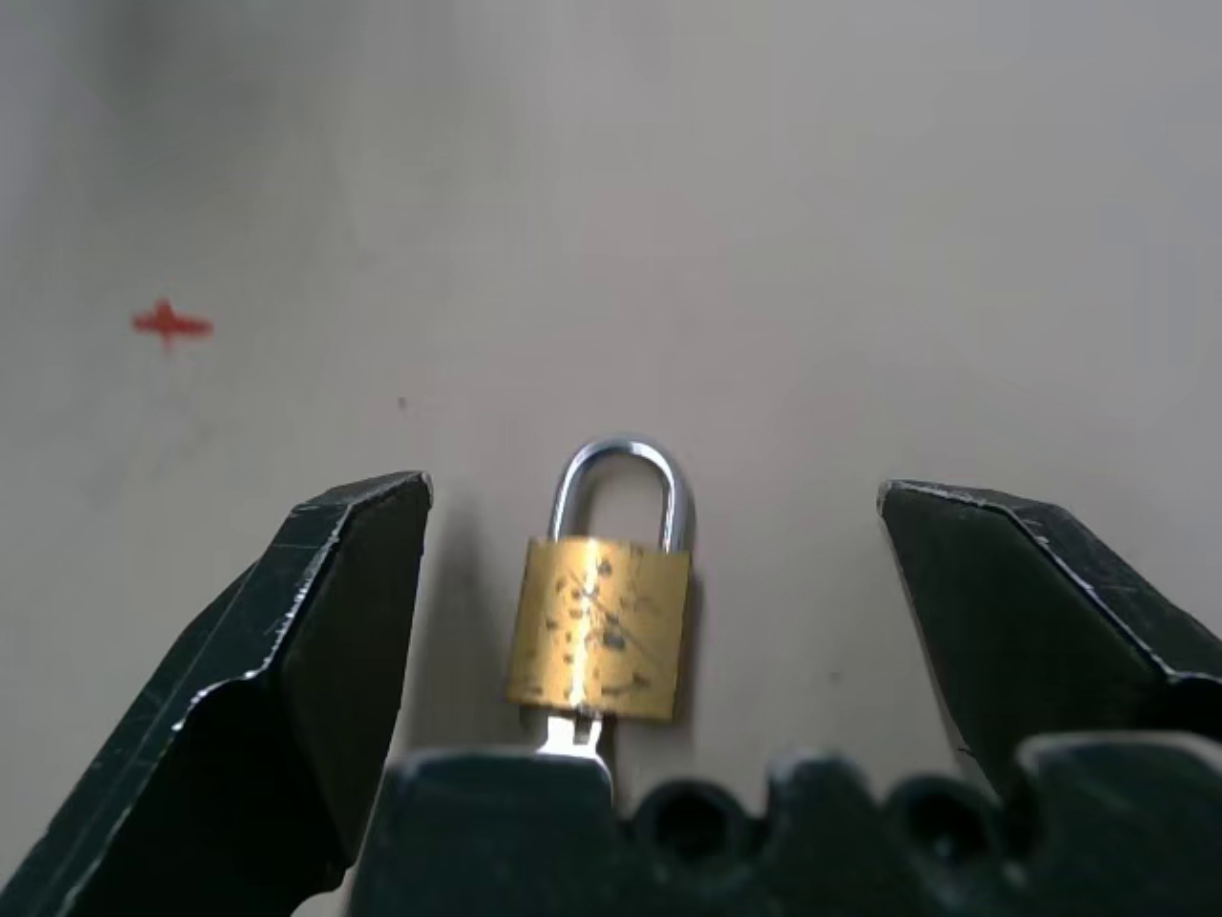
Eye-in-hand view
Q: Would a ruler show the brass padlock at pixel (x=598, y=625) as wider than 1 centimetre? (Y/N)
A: Y
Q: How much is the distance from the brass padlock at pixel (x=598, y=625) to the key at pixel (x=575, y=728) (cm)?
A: It's about 1.5 centimetres.
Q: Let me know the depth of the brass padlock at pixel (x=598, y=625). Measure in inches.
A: It's about 3.8 inches away.
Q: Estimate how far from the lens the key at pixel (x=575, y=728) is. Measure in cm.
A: It's about 10.1 centimetres away.
